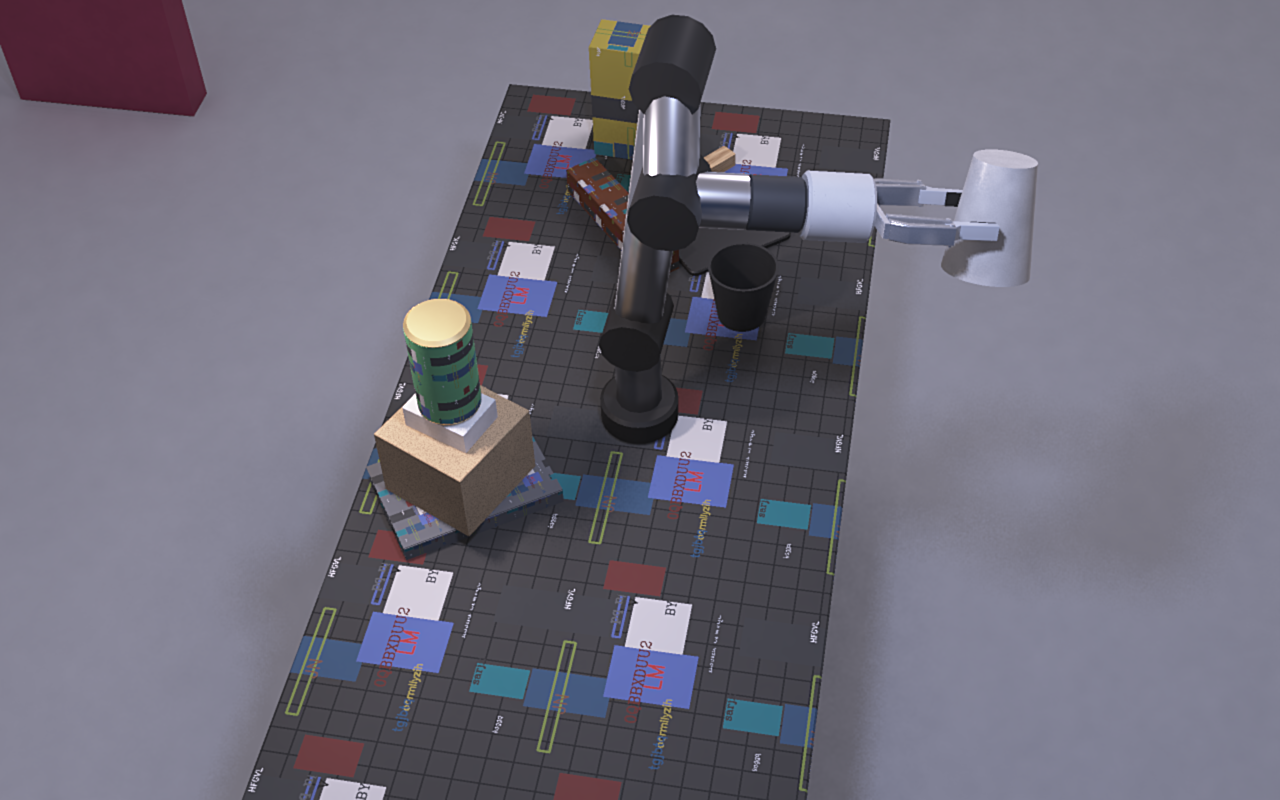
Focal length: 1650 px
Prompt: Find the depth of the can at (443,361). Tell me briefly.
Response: 160cm or so.

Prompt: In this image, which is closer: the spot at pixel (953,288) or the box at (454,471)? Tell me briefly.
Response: The box at (454,471) is closer.

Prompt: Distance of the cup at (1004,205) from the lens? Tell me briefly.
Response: 151cm.

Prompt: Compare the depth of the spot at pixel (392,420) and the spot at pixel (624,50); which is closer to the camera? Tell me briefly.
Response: The spot at pixel (392,420), it seems.

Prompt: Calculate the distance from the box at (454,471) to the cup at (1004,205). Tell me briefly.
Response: Just about 60cm.

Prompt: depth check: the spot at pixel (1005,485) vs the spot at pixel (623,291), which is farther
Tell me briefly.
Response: The spot at pixel (1005,485) is farther.

